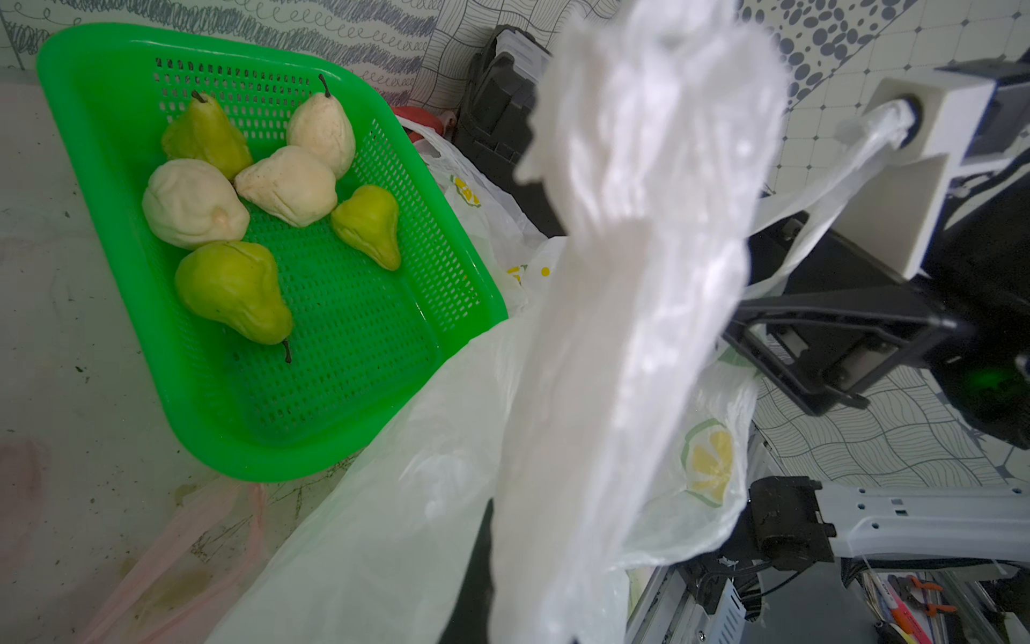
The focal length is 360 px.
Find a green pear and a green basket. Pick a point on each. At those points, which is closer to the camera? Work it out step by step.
Green pear: pixel (362, 218), depth ≈ 37.5 cm
Green basket: pixel (270, 419), depth ≈ 30.2 cm
Comparison: 30.2 < 37.5
Closer to the camera: green basket
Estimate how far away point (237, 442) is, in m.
0.213
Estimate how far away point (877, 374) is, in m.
0.162
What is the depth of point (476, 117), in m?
0.485
